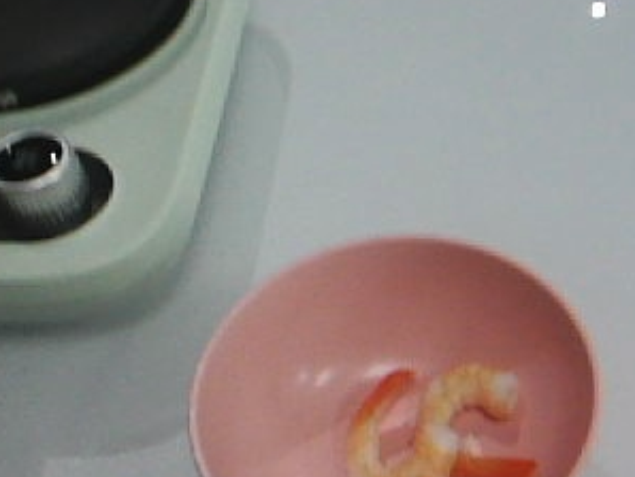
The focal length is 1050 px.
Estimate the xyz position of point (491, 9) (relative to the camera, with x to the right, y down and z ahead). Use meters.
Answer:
(0.092, -0.121, 0.561)

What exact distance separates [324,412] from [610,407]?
11.0 cm

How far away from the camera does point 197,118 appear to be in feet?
1.456

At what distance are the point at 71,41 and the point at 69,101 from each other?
0.041m

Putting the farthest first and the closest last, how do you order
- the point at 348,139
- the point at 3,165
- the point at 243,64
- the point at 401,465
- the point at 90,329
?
1. the point at 243,64
2. the point at 348,139
3. the point at 90,329
4. the point at 3,165
5. the point at 401,465

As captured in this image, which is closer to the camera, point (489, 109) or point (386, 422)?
point (386, 422)

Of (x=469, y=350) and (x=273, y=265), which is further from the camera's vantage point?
(x=273, y=265)

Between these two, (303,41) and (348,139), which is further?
(303,41)

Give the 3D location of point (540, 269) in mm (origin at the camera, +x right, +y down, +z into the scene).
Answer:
(95, 13, 442)

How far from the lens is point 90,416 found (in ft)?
1.389

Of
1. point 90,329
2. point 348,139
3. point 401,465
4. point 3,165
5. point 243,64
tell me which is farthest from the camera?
point 243,64

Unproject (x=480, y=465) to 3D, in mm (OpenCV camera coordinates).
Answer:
(57, 80, 363)

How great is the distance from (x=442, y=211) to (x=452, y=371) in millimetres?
102

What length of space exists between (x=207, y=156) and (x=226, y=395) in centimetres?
12.8

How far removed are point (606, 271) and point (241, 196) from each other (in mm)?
169

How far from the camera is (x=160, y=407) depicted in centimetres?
42.2

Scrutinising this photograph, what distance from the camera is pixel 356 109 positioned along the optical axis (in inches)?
20.53

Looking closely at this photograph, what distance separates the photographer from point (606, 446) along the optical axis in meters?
0.381

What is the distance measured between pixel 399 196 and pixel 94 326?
0.144m

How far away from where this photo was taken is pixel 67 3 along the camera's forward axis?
1.676 feet

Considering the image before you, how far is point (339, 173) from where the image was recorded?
0.494 metres

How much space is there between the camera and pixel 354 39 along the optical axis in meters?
0.558

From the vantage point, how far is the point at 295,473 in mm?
374
